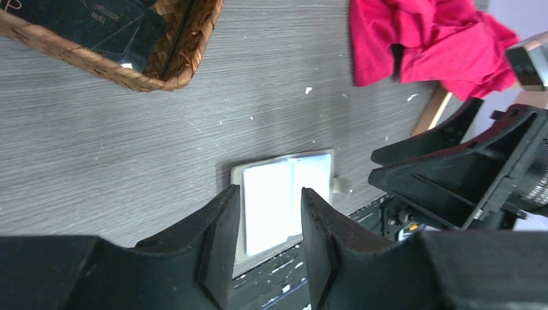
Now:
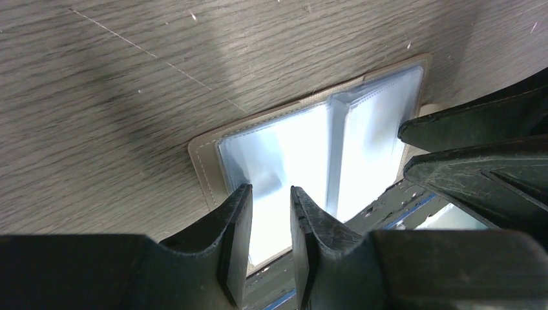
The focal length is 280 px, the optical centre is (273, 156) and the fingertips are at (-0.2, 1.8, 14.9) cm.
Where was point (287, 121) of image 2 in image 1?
[268, 167]
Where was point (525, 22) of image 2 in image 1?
[379, 136]
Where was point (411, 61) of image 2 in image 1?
[323, 150]
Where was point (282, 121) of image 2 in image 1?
[266, 166]
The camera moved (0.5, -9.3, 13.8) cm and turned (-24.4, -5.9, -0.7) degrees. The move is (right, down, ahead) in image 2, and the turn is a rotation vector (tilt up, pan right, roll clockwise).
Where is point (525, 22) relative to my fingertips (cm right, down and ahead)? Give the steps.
Same point in image 1: (379, 136)
Lens distortion: small
Corrected for the turn = (379, 136) rotated by (24.4, 5.9, 0.7) degrees = (433, 1)
Disparity in x = 433 − 525 = -92 px
Pixels from centre = 433 − 273 = 160 px
Depth = (focal length × move right − pixels from centre × move ahead) ÷ disparity = (280 × 0.5 − 160 × 13.8) ÷ (-92) = (140 − 2208) ÷ (-92) = -2068 ÷ (-92) = 22.5 cm
Right of the camera ≈ 20.4 cm
Down from the camera ≈ -10.9 cm
From the fingertips = (right, down, depth) − fingertips = (20.4, -10.9, 22.5) − (-0.2, 1.8, 14.9) = (20.6, -12.7, 7.6) cm
If I closed now, would that point be between the fingertips? no
